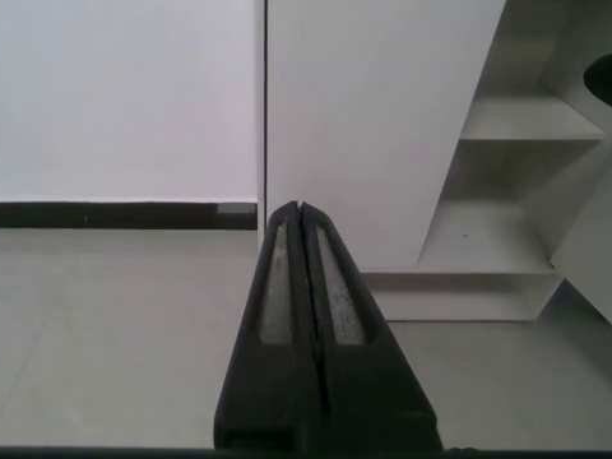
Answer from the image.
Roughly how far is pixel [58, 412] from the floor seen at [88, 344] in the actual scene? Answer in cm. -> approx 11.2cm
What distance separates pixel [233, 270] from the camera? Answer in cm. -> Looks like 77.0cm.
Which is nearer to the camera, would you say: pixel [575, 65] or pixel [477, 316]? -> I'd say pixel [575, 65].
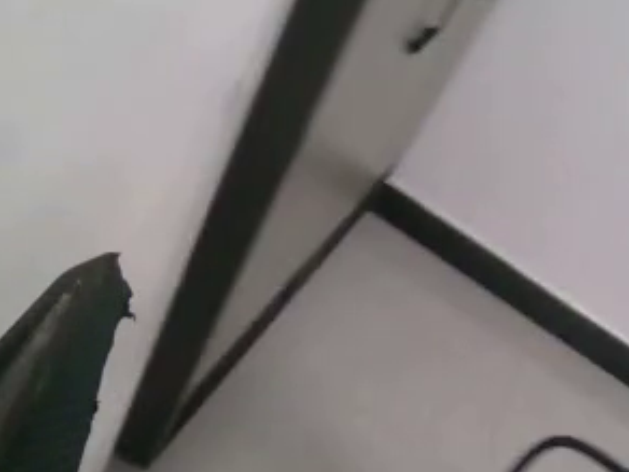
Roughly how far is pixel [546, 320] from pixel [367, 285] in the actual scene? Answer in cm. -> approx 42.2cm
What distance separates pixel [401, 466] from the camera? Answer in cm. -> Looks like 102.8cm.
